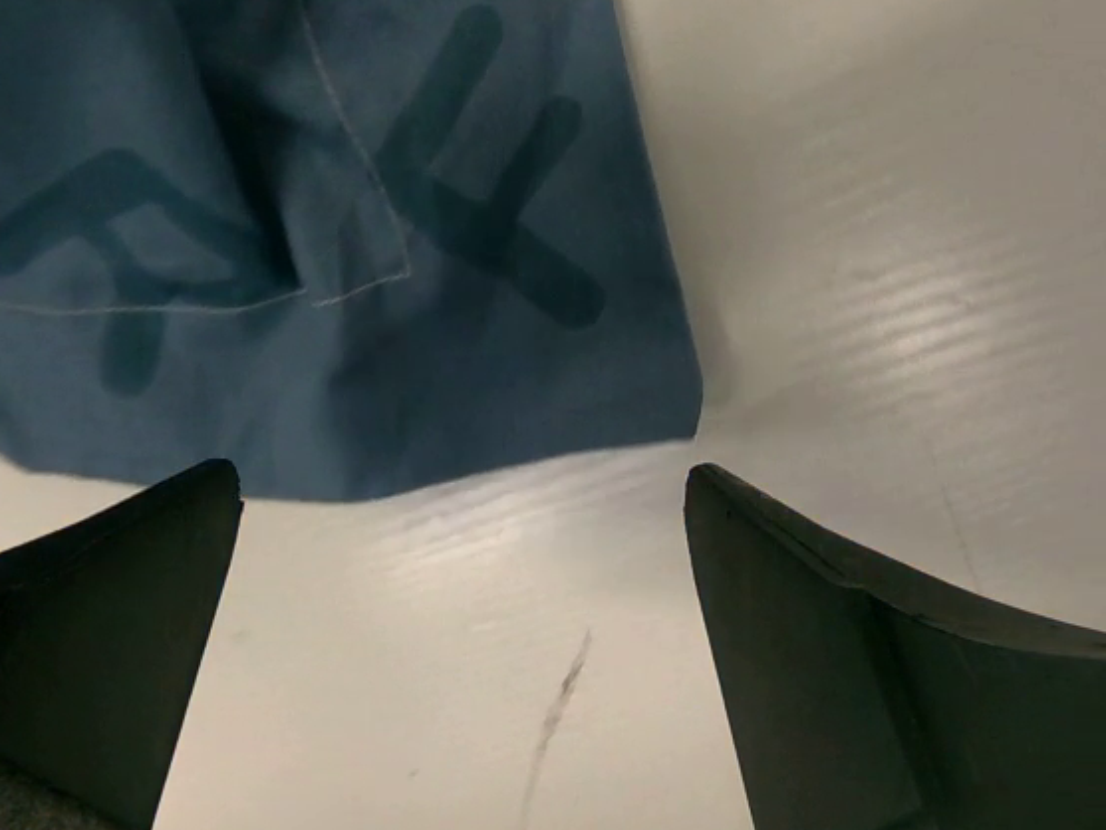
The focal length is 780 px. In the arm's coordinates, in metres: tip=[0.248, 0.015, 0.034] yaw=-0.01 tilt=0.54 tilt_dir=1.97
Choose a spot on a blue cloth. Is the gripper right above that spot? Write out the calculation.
Blue cloth: at (278, 193)
Where the gripper would land: (487, 429)
Gap right in the picture ≈ -0.038 m
Gap up in the picture ≈ 0.052 m
Picture right, in the arm's axes = (cos(yaw), sin(yaw)) = (cos(-0.01), sin(-0.01)) = (1.000, -0.010)
Picture up, in the arm's axes = (-sin(yaw), cos(yaw)) = (0.010, 1.000)
Move = gap right × picture right + gap up × picture up = -0.038 × (1.000, -0.010) + 0.052 × (0.010, 1.000) = (-0.037, 0.052) m
Goal = tip + move = (0.248, 0.015) + (-0.037, 0.052) = (0.211, 0.067) m
Distance to move = √((-0.037)² + 0.052²) = 0.064 m
Lined up (within 0.02 m)? 0.064 ≥ 0.02, so no
